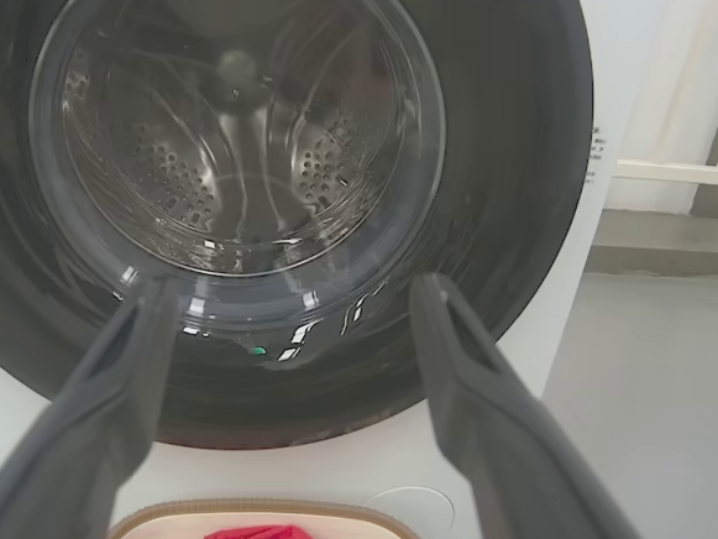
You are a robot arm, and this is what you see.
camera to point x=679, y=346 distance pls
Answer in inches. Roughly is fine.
47

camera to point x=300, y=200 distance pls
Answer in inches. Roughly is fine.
19

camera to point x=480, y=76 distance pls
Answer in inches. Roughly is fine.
15

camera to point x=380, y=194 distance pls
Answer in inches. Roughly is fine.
19

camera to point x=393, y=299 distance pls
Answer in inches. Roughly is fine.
18

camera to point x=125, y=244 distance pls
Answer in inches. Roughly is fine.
18

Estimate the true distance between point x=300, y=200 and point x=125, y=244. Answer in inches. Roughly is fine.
6

